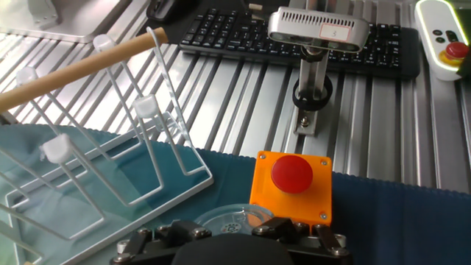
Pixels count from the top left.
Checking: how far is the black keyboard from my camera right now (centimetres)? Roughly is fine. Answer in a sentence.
It's about 50 cm away.
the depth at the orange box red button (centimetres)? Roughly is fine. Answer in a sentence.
That's 31 cm.
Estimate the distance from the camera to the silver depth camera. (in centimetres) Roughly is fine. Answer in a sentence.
I'd say 29 cm.
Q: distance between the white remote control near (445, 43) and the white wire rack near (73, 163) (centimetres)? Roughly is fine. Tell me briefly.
Close to 55 cm.
